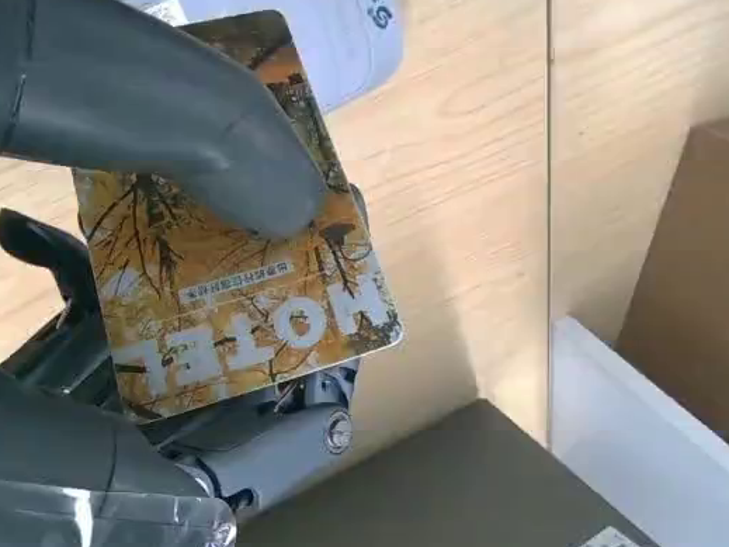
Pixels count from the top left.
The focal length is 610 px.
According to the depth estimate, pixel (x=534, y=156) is 395 millimeters from the camera.
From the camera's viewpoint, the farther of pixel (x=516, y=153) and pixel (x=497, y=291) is pixel (x=497, y=291).
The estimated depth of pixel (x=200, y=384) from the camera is 114 millimeters.
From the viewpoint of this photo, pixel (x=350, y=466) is 470 millimeters away.
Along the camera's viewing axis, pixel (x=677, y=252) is 478 millimeters out.
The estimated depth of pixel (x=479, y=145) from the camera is 368 millimeters.
